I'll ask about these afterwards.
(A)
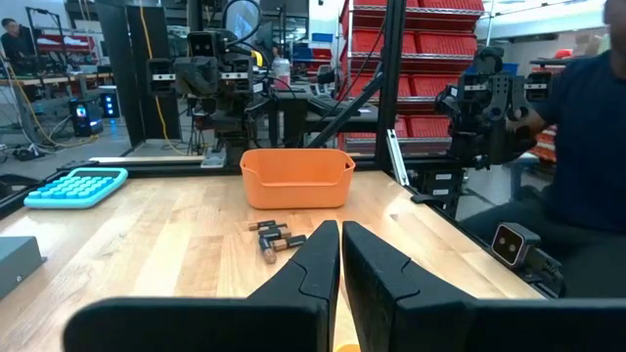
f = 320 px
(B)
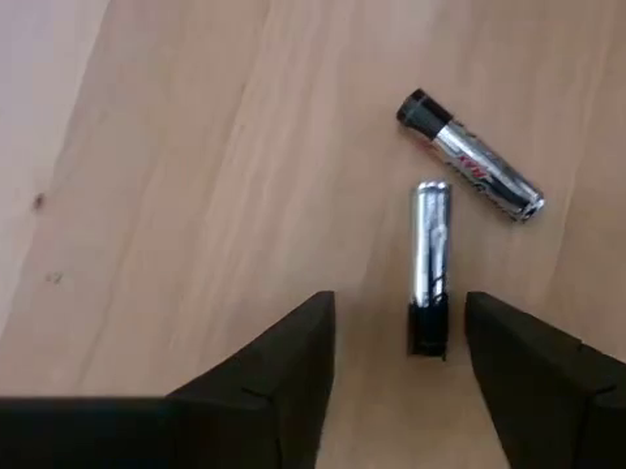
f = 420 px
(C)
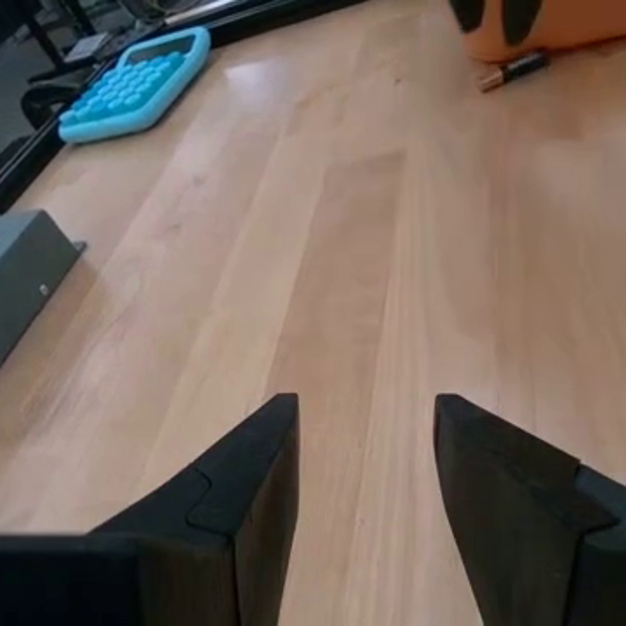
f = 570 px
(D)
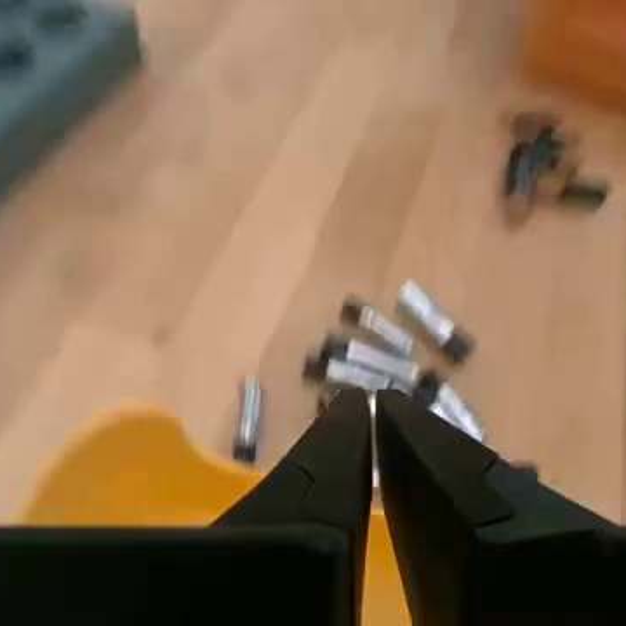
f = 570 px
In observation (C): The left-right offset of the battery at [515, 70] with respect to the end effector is 10 centimetres to the right.
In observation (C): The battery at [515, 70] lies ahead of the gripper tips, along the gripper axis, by 27 centimetres.
